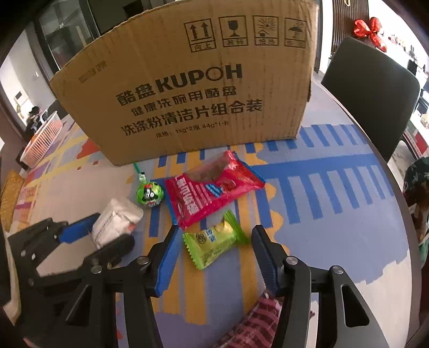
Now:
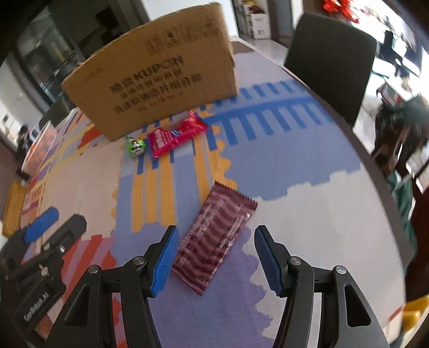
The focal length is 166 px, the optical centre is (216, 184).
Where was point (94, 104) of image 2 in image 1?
[92, 116]
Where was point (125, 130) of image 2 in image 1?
[135, 156]
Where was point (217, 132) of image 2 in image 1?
[272, 197]
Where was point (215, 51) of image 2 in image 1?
[293, 73]
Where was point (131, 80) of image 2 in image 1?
[151, 90]
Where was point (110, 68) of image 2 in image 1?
[119, 64]
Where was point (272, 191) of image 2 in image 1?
hidden
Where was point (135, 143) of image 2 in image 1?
[149, 192]
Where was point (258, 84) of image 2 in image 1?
[317, 124]
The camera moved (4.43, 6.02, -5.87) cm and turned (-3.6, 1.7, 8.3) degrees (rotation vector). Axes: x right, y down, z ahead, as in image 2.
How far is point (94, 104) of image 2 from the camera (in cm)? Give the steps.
Same point in image 1: (92, 116)
Lens distortion: too large to triangulate
Depth by eye ≈ 16.7 cm
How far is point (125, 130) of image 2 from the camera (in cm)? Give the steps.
Same point in image 1: (135, 156)
Lens distortion: too large to triangulate
Depth by eye ≈ 23.3 cm
